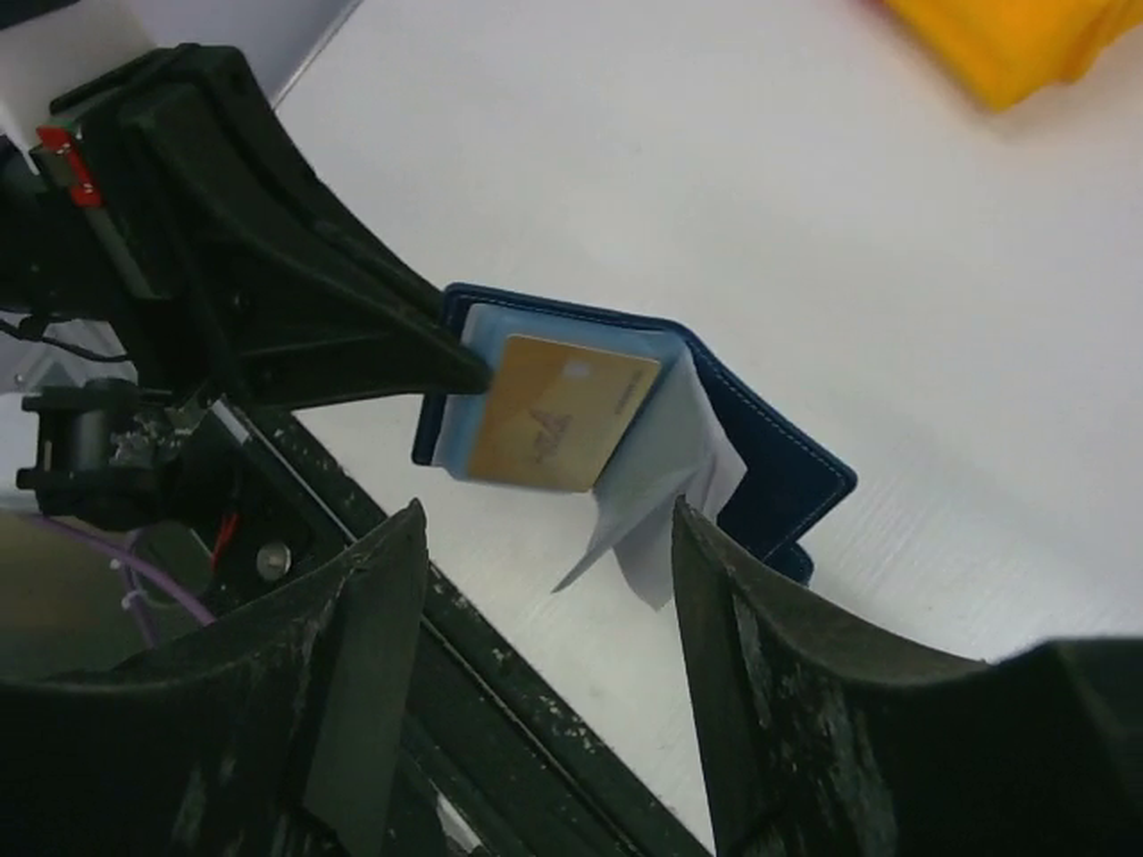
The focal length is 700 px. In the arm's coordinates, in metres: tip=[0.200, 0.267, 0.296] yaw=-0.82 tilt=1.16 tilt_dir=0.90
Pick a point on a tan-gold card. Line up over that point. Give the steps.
Tan-gold card: at (561, 406)
Where the gripper would land: (725, 587)
Gap right in the image ≈ -0.029 m
Gap up in the image ≈ 0.056 m
Image right, in the arm's axes = (cos(yaw), sin(yaw)) = (cos(-0.82), sin(-0.82)) = (0.682, -0.731)
Image up, in the arm's axes = (-sin(yaw), cos(yaw)) = (0.731, 0.682)
Move = gap right × image right + gap up × image up = -0.029 × (0.682, -0.731) + 0.056 × (0.731, 0.682) = (0.021, 0.059) m
Target = tip + move = (0.200, 0.267) + (0.021, 0.059) = (0.221, 0.326) m
Distance to move = √(0.021² + 0.059²) = 0.063 m
Lined up before moving (within 0.02 m)? 0.063 ≥ 0.02, so no
